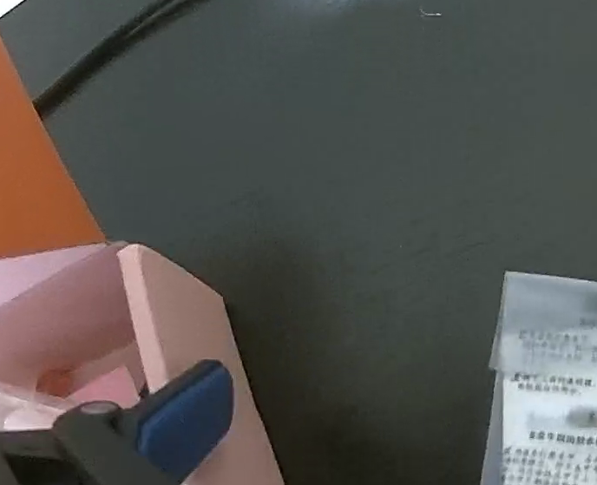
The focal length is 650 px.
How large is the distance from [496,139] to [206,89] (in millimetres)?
117

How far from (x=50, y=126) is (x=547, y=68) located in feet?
0.707

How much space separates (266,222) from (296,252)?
1.6cm

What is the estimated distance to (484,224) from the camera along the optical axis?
195mm

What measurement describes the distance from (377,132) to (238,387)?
0.318 ft

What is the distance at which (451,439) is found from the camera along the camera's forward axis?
178 millimetres

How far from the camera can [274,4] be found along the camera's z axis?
0.844 ft

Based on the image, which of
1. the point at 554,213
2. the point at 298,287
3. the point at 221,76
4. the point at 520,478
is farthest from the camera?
the point at 221,76

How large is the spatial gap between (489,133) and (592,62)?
0.045 metres

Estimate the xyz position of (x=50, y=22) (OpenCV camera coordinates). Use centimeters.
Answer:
(-13.5, -11.2, 31.2)

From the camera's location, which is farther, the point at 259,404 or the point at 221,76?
the point at 221,76

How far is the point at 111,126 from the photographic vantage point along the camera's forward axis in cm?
26.7

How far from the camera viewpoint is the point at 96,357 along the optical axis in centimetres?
22.7

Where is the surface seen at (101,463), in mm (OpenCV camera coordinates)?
(-27, 29, 80)

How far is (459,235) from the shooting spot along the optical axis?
197mm

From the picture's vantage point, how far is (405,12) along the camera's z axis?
0.764ft

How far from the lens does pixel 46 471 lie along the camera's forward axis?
0.088 metres

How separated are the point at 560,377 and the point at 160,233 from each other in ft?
0.485

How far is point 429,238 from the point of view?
0.200 m

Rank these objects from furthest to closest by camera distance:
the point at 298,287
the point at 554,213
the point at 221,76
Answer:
the point at 221,76 → the point at 298,287 → the point at 554,213

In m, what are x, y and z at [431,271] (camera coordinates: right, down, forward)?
(0.041, 0.009, 0.196)

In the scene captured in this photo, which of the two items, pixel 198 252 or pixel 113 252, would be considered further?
pixel 198 252

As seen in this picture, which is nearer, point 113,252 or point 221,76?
point 113,252
